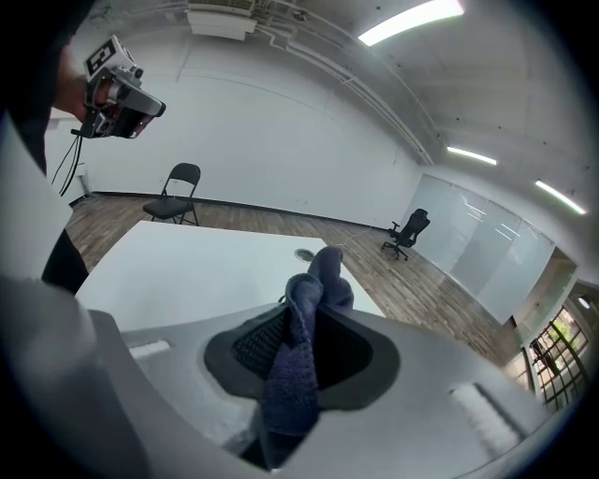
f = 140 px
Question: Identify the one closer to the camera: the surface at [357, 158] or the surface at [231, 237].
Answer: the surface at [231, 237]

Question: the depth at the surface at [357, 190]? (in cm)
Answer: 312 centimeters

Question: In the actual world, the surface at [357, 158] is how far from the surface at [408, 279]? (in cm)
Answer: 254 centimeters

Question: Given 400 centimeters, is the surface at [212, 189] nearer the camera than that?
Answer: yes

